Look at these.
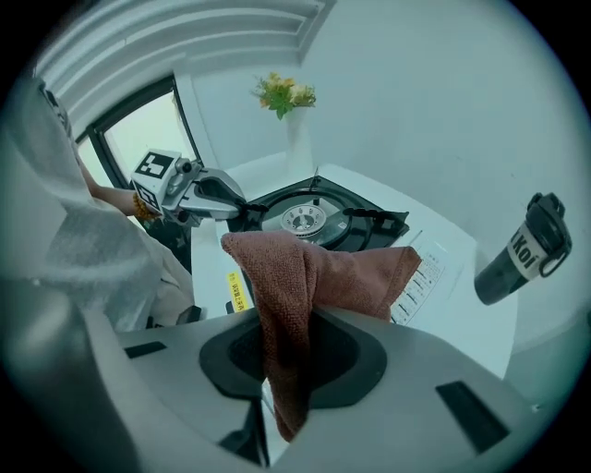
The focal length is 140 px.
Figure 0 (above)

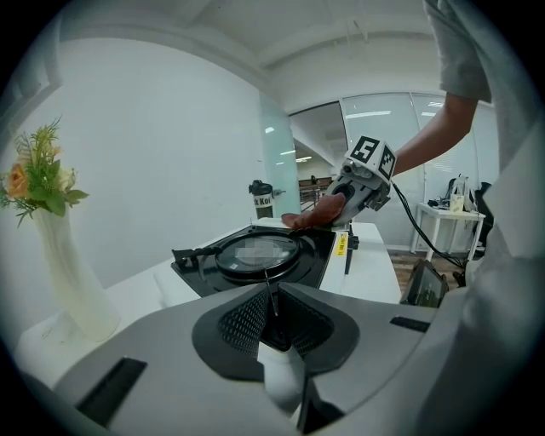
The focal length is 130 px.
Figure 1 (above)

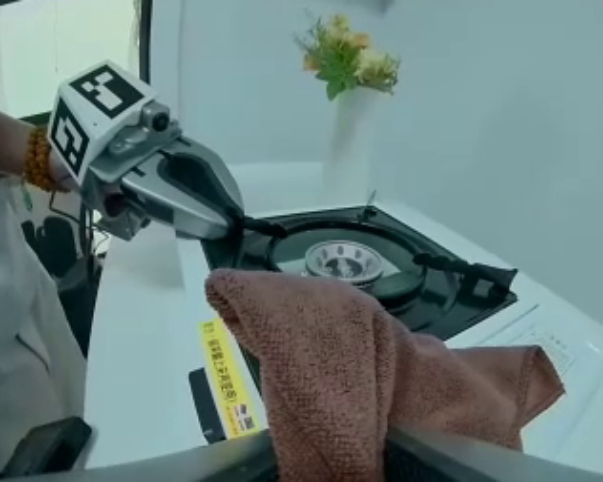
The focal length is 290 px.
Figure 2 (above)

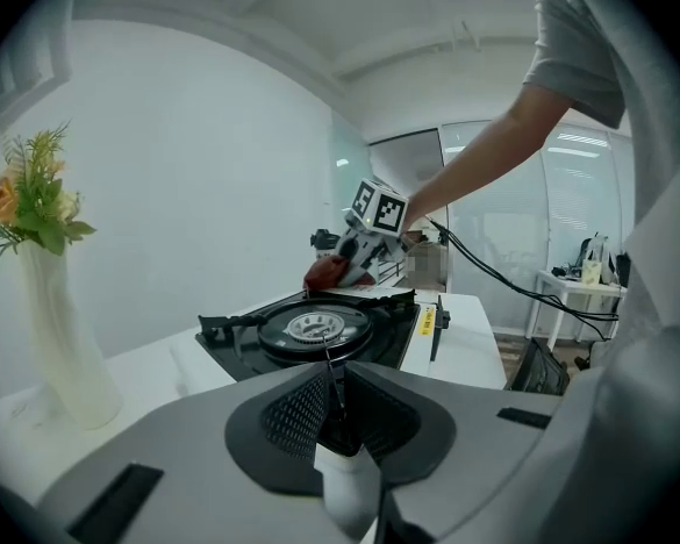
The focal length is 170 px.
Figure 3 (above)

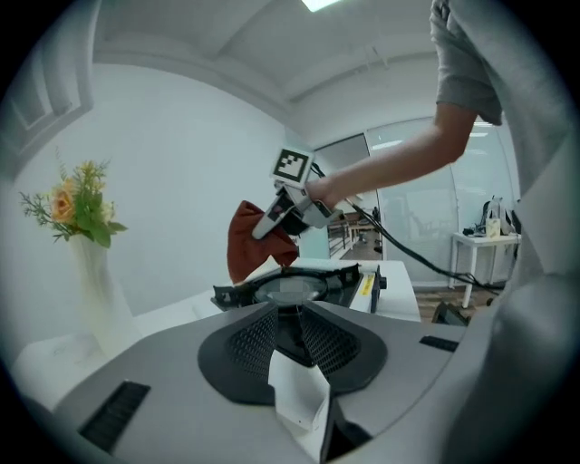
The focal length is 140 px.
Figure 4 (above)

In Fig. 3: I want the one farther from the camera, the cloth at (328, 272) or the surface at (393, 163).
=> The surface at (393, 163)
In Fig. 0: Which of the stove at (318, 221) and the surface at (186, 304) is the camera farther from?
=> The surface at (186, 304)
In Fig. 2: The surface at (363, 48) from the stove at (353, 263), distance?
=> Approx. 37.7 cm
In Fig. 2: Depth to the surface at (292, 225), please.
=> Approx. 28.1 cm
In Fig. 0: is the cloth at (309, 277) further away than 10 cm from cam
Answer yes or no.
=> No
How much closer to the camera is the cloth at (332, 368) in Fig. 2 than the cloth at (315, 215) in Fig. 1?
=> 16.3 cm
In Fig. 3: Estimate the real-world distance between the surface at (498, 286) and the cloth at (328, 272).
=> Approx. 208.2 cm
